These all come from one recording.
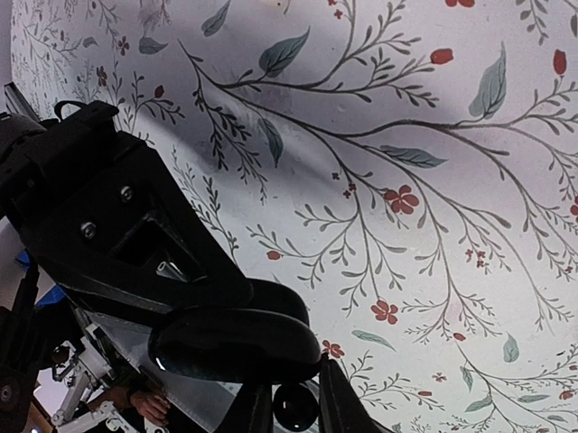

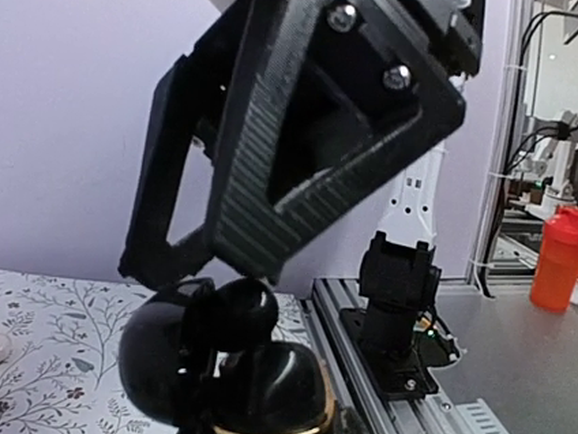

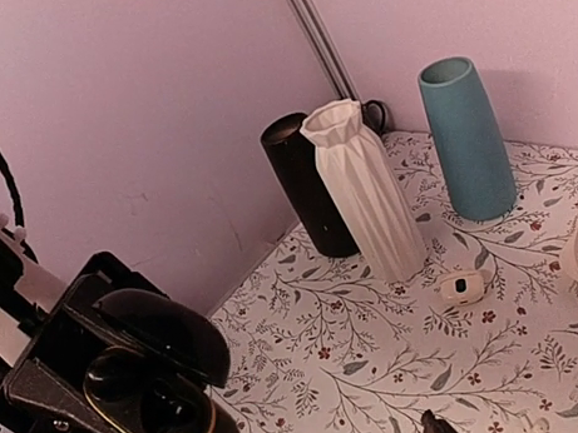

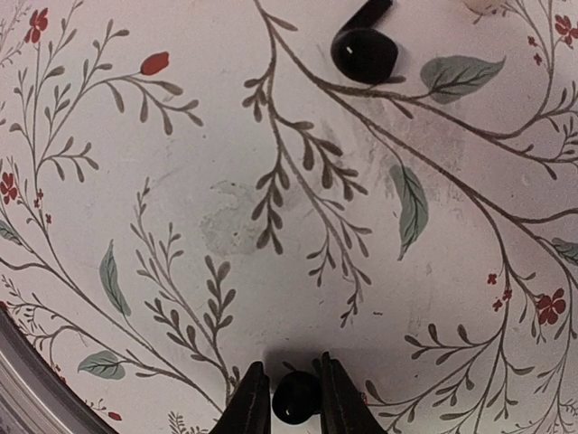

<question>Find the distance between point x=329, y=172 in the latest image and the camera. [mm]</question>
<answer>Somewhere near 85 millimeters.</answer>
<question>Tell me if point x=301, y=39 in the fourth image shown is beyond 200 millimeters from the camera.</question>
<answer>Nope.</answer>
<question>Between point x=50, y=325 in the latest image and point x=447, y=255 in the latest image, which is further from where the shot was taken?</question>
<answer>I think point x=50, y=325 in the latest image.</answer>
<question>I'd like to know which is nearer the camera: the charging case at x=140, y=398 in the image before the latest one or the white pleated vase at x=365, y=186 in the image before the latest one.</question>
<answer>Going with the charging case.</answer>
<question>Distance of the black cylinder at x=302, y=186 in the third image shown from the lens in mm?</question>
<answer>Somewhere near 558 millimeters.</answer>
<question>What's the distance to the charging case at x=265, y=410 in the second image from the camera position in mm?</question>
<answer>Around 71 millimeters.</answer>
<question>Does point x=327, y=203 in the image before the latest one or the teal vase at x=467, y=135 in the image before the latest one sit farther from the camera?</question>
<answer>Point x=327, y=203 in the image before the latest one is further.</answer>
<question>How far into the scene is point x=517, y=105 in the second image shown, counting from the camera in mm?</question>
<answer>I'd estimate 694 millimeters.</answer>
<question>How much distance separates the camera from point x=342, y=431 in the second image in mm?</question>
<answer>84 millimeters.</answer>
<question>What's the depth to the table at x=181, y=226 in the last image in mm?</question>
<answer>Maybe 93 millimeters.</answer>
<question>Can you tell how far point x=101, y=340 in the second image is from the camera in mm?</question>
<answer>The depth is 502 millimeters.</answer>
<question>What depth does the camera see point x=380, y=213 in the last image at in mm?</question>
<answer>I'd estimate 85 millimeters.</answer>
